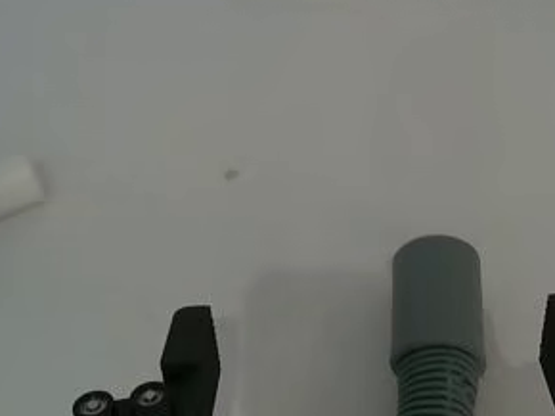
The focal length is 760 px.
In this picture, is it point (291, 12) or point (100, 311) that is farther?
point (291, 12)

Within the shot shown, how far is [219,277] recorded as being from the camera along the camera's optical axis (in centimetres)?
26.8

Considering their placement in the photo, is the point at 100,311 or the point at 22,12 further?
the point at 22,12

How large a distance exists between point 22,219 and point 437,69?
0.179m

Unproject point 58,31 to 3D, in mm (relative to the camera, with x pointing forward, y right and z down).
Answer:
(358, -99, -80)

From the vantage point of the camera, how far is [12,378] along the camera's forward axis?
0.815ft

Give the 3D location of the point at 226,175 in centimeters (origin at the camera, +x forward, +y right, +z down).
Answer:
(29.9, -1.9, -1.2)

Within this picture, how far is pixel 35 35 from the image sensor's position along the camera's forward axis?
0.357 m

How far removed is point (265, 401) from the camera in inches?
9.23

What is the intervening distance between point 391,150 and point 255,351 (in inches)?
4.01

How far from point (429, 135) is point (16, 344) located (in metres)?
0.171

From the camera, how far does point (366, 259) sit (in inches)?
10.47

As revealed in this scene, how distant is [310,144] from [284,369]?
10.0cm

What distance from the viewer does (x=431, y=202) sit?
279 mm

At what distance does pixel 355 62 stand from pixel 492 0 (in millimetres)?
76

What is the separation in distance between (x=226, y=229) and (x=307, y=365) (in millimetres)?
66

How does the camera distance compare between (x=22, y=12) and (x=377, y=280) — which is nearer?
(x=377, y=280)

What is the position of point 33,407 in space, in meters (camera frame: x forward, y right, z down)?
(0.241, -0.076, 0.063)

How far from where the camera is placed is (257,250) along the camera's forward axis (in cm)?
27.4

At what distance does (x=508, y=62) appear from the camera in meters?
0.322

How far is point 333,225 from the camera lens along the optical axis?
0.910 ft
